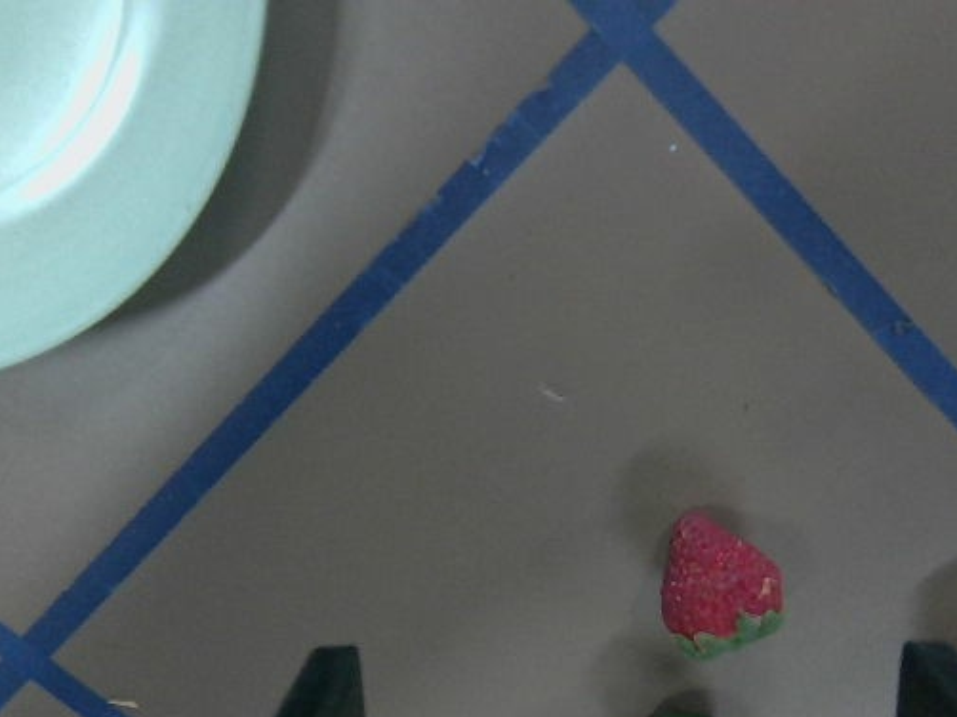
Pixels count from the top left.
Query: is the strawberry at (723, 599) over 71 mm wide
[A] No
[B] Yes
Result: [A] No
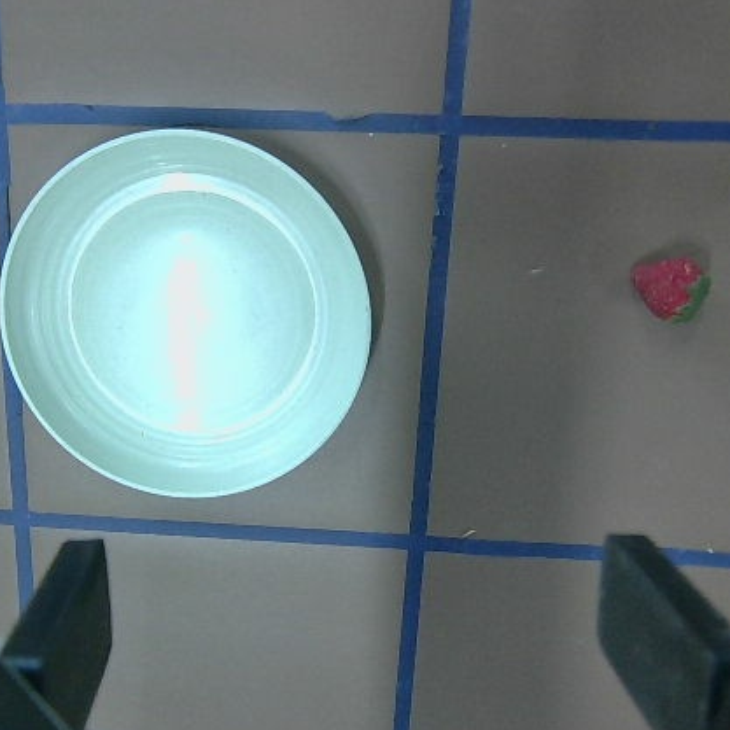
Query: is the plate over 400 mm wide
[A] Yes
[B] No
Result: [B] No
